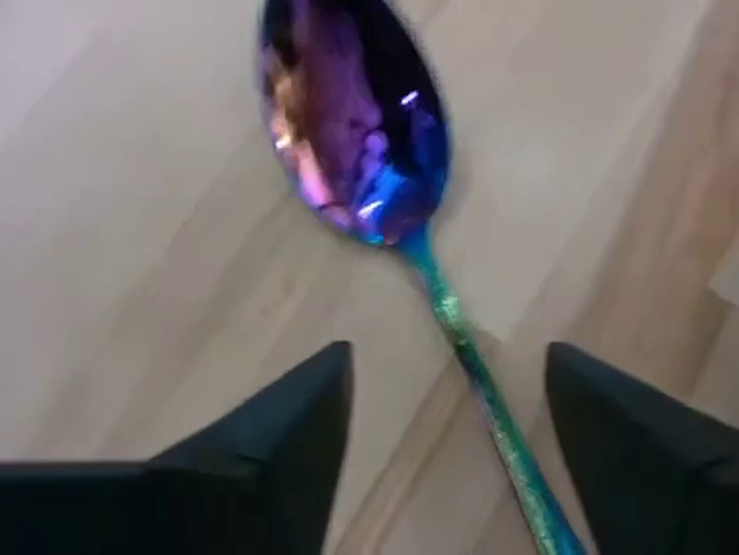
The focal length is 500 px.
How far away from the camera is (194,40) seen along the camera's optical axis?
0.432 feet

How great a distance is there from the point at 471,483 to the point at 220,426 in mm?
82

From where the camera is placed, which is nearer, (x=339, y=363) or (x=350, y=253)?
(x=339, y=363)

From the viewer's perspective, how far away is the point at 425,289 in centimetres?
13.1

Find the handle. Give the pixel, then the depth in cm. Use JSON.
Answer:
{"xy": [458, 332], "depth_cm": 13.1}

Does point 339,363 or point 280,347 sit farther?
point 280,347

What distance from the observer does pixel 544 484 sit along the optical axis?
13.0cm

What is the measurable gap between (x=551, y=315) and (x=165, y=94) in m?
0.116

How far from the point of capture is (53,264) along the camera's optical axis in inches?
4.92

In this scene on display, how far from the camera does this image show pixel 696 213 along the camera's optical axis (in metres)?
0.139

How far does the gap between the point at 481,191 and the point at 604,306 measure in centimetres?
4.7

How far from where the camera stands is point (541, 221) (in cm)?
13.5

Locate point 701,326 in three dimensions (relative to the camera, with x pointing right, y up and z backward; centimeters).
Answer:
(9.7, -1.4, -13.7)

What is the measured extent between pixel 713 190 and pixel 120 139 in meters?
0.165

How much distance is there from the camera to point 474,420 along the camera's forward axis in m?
0.130

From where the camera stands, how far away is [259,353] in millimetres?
127

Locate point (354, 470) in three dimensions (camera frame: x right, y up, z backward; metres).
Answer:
(-0.004, -0.049, -0.127)

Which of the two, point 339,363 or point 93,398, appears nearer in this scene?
point 339,363
